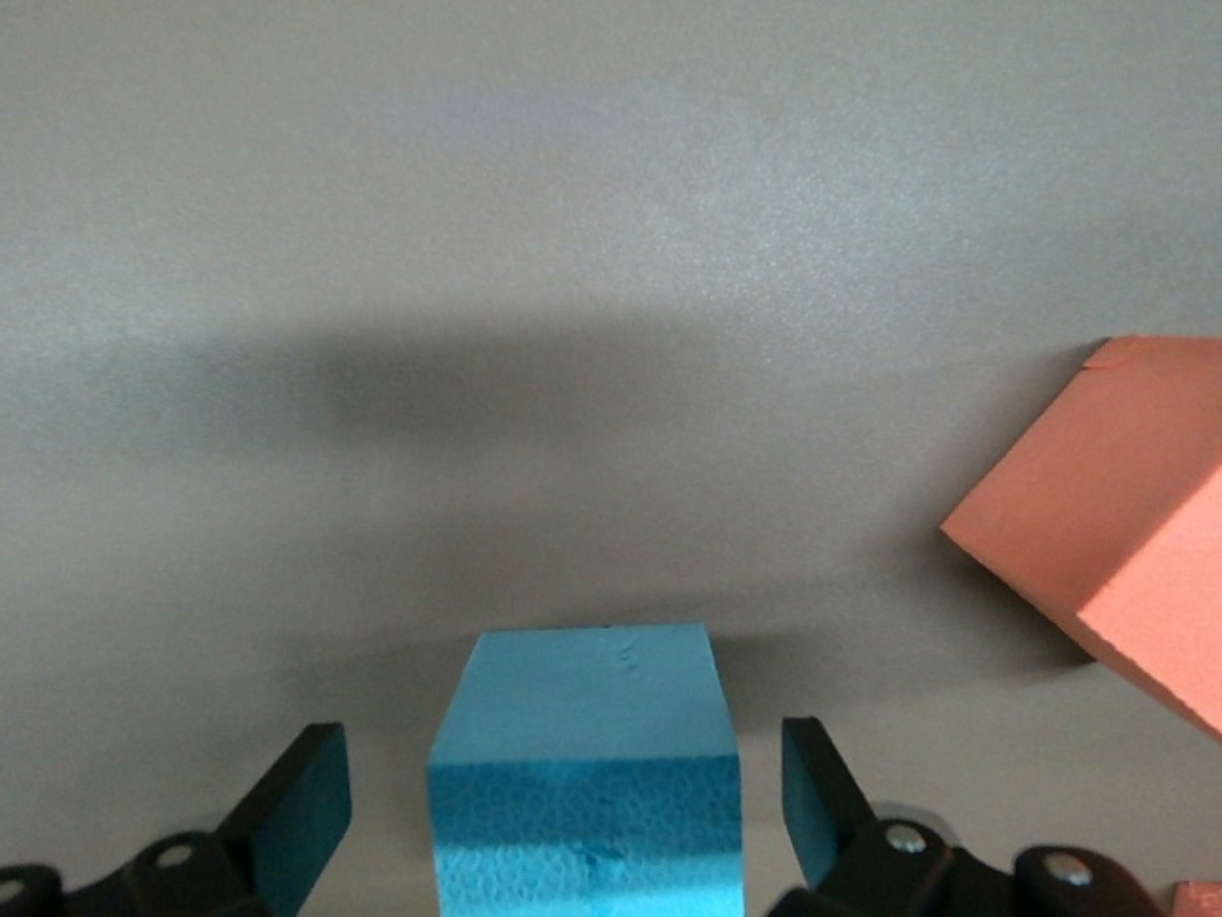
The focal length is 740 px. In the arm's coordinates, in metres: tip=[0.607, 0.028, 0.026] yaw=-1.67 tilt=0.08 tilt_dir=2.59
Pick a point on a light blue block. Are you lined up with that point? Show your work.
Light blue block: at (583, 774)
Where the gripper would land: (566, 730)
Gap right in the image ≈ 0.006 m
Gap up in the image ≈ 0.011 m (measured in the arm's xy plane; from this camera angle, the point appears below the landing spot)
Image right, in the arm's axes = (cos(yaw), sin(yaw)) = (cos(-1.67), sin(-1.67)) = (-0.099, -0.995)
Image up, in the arm's axes = (-sin(yaw), cos(yaw)) = (0.995, -0.099)
Move = gap right × image right + gap up × image up = 0.006 × (-0.099, -0.995) + 0.011 × (0.995, -0.099) = (0.010, -0.007) m
Goal = tip + move = (0.607, 0.028) + (0.010, -0.007) = (0.617, 0.021) m
Length of the move = √(0.010² + (-0.007)²) = 0.012 m
Lined up (within 0.02 m)? 0.012 < 0.02, so yes
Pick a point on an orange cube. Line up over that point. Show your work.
Orange cube: at (1117, 575)
Where the gripper would land: (566, 730)
Gap right in the image ≈ 0.099 m
Gap up in the image ≈ 0.045 m
Image right, in the arm's axes = (cos(yaw), sin(yaw)) = (cos(-1.67), sin(-1.67)) = (-0.099, -0.995)
Image up, in the arm's axes = (-sin(yaw), cos(yaw)) = (0.995, -0.099)
Move = gap right × image right + gap up × image up = 0.099 × (-0.099, -0.995) + 0.045 × (0.995, -0.099) = (0.035, -0.103) m
Goal = tip + move = (0.607, 0.028) + (0.035, -0.103) = (0.642, -0.075) m
Length of the move = √(0.035² + (-0.103)²) = 0.109 m
Lined up to begin with (within 0.02 m)? 0.109 ≥ 0.02, so no
